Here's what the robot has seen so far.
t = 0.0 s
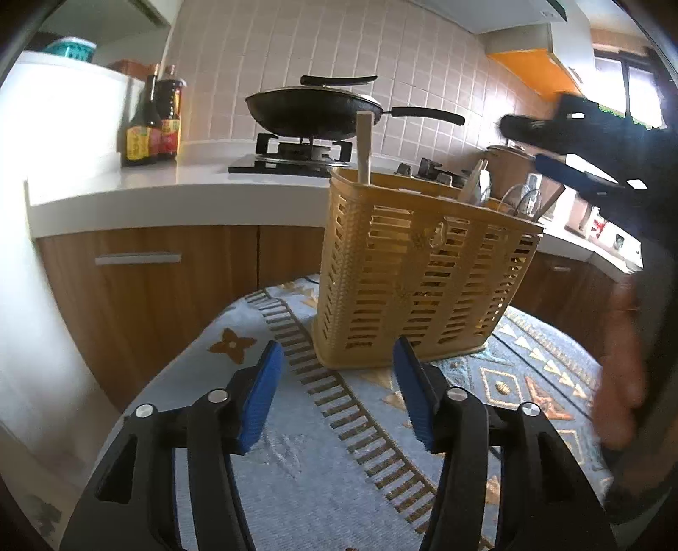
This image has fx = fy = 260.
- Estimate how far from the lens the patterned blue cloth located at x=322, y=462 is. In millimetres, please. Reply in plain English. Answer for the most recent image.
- It's 133 millimeters away.
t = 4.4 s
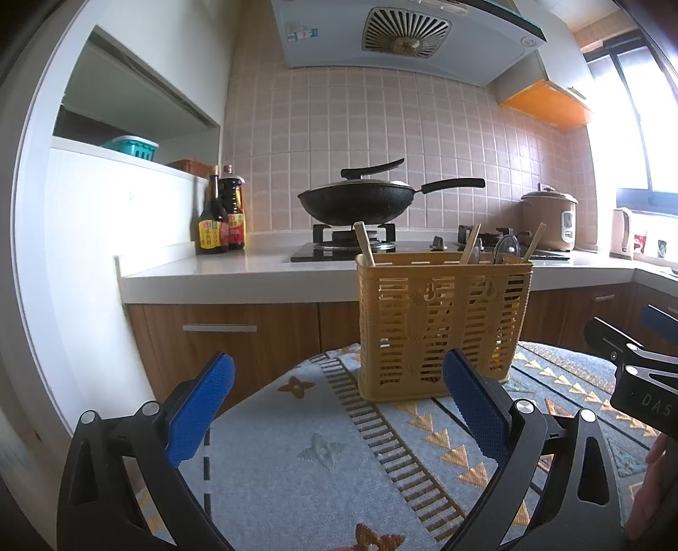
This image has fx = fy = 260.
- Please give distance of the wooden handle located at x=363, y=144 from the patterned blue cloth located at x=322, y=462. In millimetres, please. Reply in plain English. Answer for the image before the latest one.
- Estimated: 179 millimeters.
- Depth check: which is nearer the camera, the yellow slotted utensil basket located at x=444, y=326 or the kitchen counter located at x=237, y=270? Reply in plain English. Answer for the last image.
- The yellow slotted utensil basket, I think.
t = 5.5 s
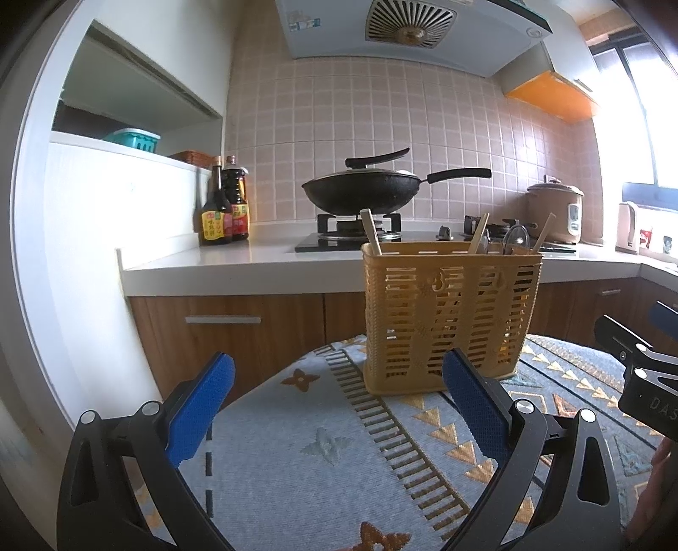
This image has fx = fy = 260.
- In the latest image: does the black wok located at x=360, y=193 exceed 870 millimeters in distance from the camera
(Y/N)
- N.
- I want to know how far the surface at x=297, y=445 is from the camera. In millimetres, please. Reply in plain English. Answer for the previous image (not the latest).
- Approximately 193 millimeters.
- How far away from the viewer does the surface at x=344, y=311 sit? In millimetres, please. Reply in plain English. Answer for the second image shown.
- Looks like 406 millimeters.
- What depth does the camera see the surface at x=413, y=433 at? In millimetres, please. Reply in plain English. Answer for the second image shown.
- 199 millimeters.
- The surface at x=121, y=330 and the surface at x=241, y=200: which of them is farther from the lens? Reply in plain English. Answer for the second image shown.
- Probably the surface at x=241, y=200.
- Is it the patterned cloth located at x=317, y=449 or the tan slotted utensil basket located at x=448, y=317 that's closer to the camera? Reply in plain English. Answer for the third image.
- The patterned cloth, I think.
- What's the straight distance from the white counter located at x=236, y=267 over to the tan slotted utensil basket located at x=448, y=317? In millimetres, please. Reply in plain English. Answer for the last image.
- Somewhere around 301 millimeters.
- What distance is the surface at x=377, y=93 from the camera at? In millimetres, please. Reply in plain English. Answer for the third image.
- I'd estimate 812 millimeters.
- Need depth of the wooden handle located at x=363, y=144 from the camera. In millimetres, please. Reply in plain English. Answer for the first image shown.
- Close to 109 millimeters.
